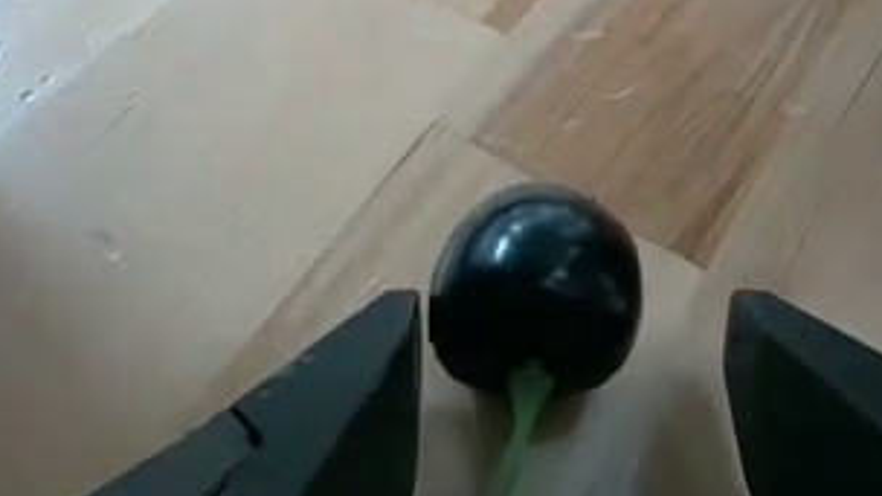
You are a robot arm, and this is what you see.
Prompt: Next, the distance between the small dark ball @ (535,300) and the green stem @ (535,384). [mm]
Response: 10 millimeters

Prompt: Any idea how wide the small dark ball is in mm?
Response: 24 millimeters

